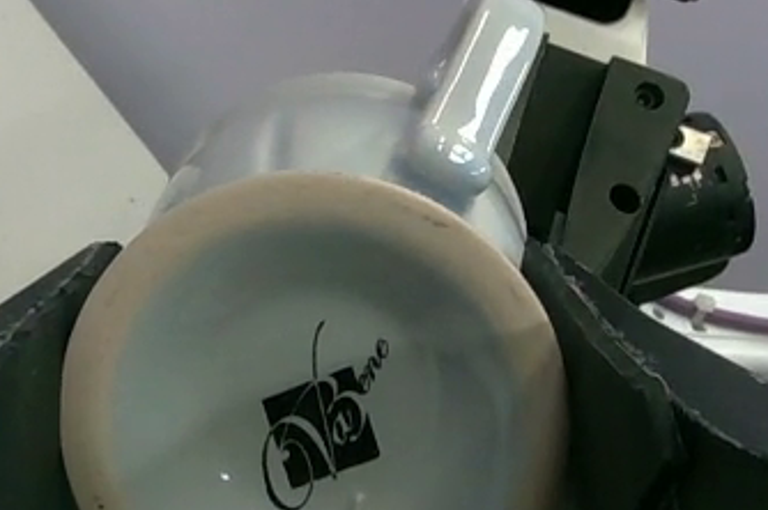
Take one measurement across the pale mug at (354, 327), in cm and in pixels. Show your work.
True span ≈ 6.2 cm
Edge pixels: (70, 344), (543, 316)
Span in pixels = √((543 - 70)² + (344 - 316)²) = 474 px
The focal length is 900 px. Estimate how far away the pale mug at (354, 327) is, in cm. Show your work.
Distance from the camera = focal length · true span / span in pixels = 900 · 6.2 / 474 = 11.8 cm
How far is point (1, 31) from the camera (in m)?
0.726
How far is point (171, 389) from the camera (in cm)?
12.1
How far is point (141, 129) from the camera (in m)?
0.845
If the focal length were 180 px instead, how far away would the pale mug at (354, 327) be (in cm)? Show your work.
Distance from the camera = focal length · true span / span in pixels = 180 · 6.2 / 474 = 2.4 cm
